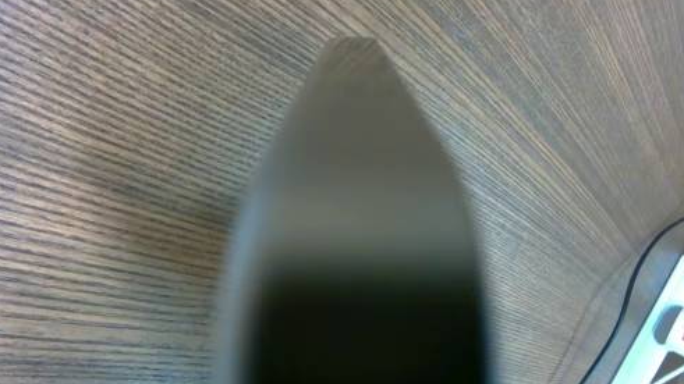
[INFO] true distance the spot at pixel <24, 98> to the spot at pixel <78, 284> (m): 0.051
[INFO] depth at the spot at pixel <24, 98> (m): 0.106
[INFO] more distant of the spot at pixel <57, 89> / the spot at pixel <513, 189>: spot at pixel <513, 189>
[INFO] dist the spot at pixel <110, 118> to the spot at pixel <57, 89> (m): 0.013
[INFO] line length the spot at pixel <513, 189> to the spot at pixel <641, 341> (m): 0.387
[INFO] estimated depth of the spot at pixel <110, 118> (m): 0.118
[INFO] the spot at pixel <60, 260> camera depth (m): 0.120
